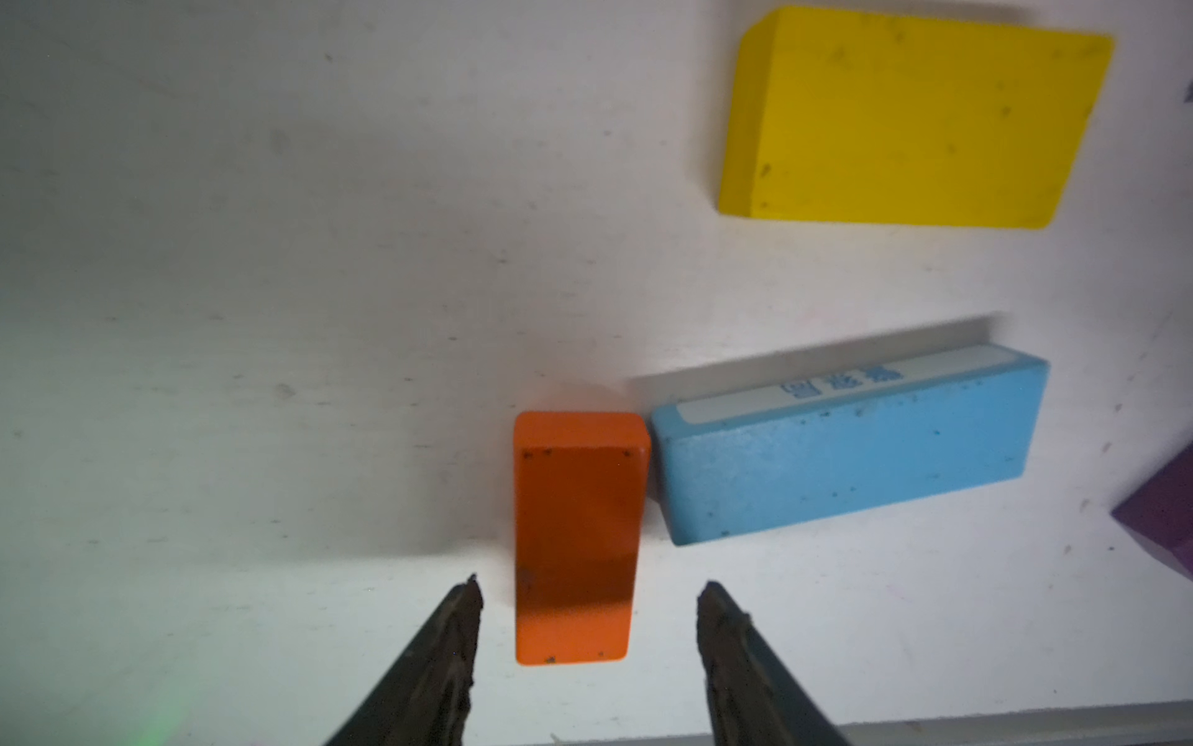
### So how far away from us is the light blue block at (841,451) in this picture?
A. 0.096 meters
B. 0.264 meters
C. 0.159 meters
A

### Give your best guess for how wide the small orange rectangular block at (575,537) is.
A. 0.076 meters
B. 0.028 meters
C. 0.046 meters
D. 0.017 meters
B

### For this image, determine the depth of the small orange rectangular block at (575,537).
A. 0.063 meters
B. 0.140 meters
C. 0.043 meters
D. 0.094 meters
D

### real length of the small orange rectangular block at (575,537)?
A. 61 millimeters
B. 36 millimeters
A

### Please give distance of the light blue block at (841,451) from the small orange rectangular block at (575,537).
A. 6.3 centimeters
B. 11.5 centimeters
A

